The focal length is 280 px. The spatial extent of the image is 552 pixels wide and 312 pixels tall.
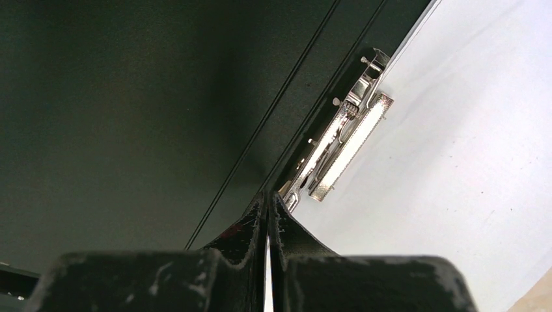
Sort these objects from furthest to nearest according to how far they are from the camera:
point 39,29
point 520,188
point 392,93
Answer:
point 520,188, point 392,93, point 39,29

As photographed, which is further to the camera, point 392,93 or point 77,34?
point 392,93

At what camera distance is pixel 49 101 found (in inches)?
5.15

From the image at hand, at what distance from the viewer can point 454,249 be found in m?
0.20

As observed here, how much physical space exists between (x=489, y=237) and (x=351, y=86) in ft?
0.54

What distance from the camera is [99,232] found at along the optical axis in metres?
0.16

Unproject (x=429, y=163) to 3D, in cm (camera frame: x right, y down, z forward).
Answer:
(9.5, 0.3, 17.3)

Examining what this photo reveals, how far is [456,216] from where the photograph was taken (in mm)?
193

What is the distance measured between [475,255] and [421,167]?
9.8 cm

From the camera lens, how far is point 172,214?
162 mm

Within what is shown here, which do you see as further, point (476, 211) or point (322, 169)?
point (476, 211)

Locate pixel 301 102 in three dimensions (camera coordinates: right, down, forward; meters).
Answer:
(0.013, -0.029, 0.147)

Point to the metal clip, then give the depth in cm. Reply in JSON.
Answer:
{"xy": [345, 146], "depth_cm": 16.0}

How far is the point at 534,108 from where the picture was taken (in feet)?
0.56

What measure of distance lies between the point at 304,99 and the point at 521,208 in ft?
0.60

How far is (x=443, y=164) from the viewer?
17.5 centimetres

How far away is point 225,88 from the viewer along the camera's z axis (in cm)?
13.9

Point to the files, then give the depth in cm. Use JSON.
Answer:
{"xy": [455, 162], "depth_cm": 17.6}

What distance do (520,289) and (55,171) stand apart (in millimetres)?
348
